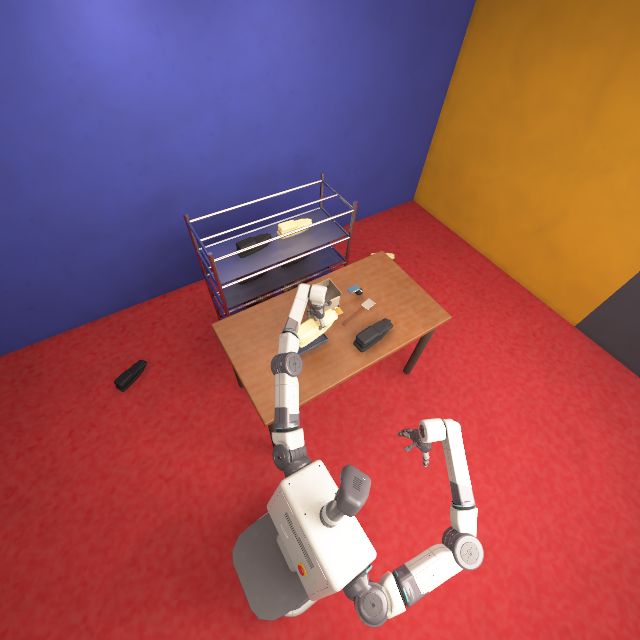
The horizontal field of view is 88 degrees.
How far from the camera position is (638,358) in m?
2.730

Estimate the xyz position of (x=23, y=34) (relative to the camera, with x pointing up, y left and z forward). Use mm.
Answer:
(1329, 1380, 1530)

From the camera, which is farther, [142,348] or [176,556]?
[142,348]

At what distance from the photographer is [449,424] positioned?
115.8 centimetres

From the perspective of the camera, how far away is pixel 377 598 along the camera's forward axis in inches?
38.71

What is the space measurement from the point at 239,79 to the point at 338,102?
0.855m

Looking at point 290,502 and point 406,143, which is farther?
point 406,143

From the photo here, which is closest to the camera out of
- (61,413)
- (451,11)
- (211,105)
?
(211,105)

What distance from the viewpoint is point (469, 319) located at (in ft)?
10.039

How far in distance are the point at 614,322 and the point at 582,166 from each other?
1.311 metres

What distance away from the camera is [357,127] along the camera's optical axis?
9.545 ft

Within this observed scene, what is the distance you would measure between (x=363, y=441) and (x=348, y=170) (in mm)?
2481

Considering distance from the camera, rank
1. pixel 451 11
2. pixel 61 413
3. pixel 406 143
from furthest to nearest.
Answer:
pixel 406 143, pixel 451 11, pixel 61 413

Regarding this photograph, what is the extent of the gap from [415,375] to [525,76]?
8.252ft

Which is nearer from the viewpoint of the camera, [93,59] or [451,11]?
[93,59]

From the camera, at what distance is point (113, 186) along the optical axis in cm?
218.7

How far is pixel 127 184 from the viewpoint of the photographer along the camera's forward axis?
2224mm

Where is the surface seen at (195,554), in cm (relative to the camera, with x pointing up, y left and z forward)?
(-137.6, 73.0, 192.9)

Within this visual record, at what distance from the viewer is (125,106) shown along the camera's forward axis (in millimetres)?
1922

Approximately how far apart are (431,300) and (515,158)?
1823mm

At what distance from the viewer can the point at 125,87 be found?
73.31 inches

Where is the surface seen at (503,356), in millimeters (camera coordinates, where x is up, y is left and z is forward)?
(-315, -1584, 2839)

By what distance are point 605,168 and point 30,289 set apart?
426.4cm
